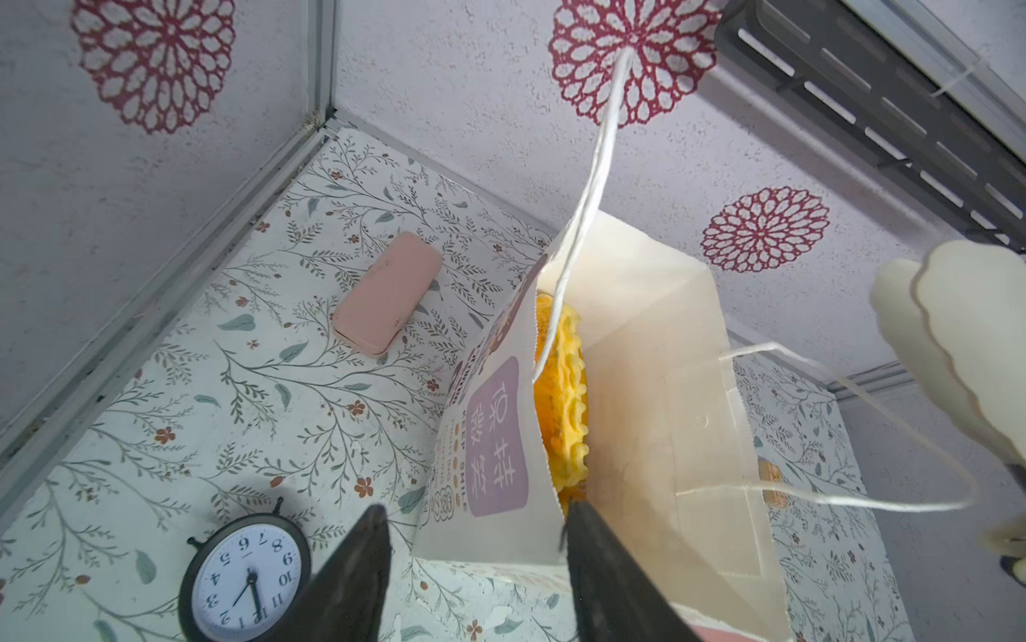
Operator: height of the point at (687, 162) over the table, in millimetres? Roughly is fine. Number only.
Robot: 191
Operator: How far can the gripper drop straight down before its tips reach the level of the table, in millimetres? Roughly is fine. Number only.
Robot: 307
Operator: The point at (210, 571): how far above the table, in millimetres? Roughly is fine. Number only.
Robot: 30
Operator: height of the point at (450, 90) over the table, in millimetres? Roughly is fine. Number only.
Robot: 100
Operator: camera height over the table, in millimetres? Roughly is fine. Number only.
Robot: 406
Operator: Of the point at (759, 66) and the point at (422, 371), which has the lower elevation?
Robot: point at (422, 371)
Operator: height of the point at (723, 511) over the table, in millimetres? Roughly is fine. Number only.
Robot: 253
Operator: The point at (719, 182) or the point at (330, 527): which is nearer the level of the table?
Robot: point at (330, 527)
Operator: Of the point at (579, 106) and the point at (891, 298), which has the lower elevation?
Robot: point at (579, 106)
